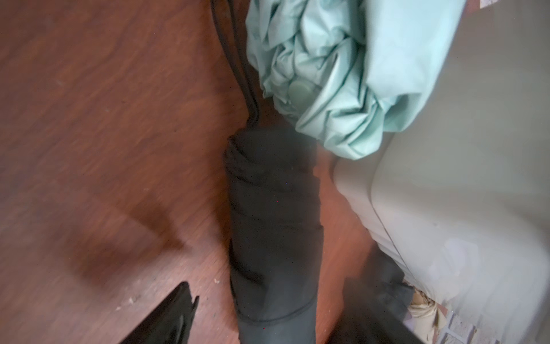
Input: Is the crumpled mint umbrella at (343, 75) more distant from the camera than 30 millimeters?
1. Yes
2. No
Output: 1
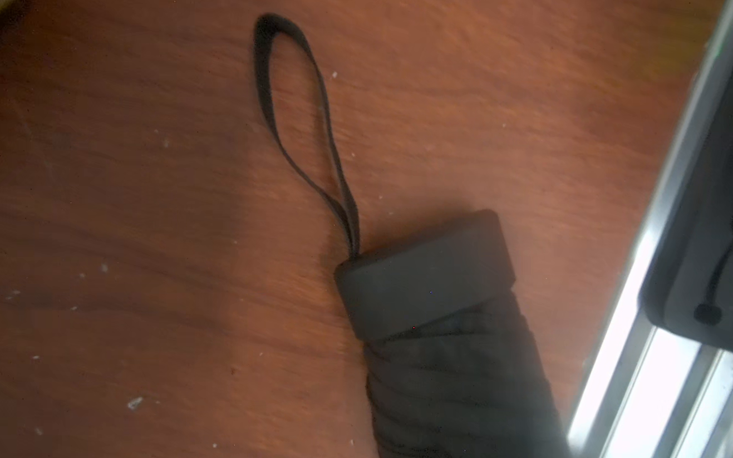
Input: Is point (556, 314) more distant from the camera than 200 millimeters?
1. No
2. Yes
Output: 1
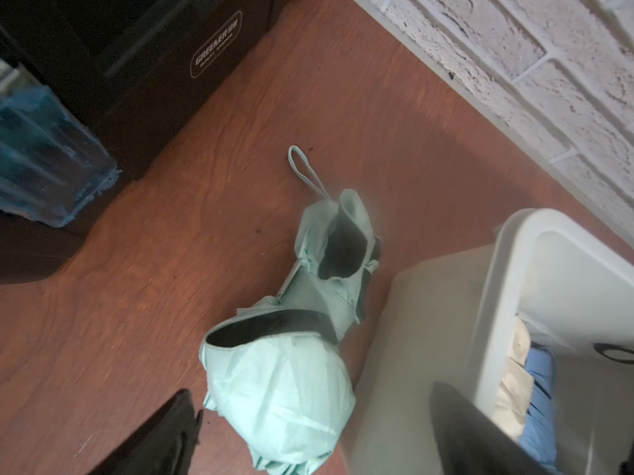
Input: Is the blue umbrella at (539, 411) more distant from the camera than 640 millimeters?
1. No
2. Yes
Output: 1
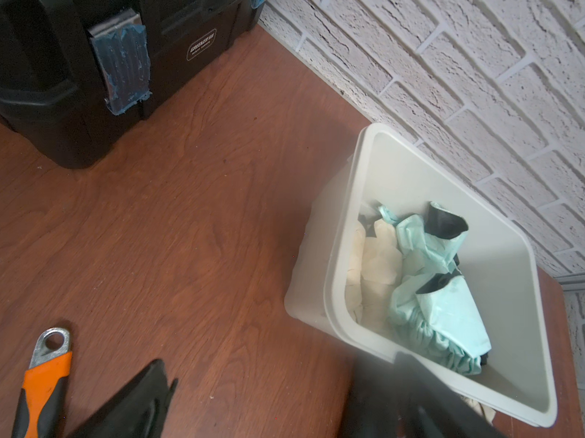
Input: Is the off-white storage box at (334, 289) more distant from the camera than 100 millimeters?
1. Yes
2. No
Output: 1
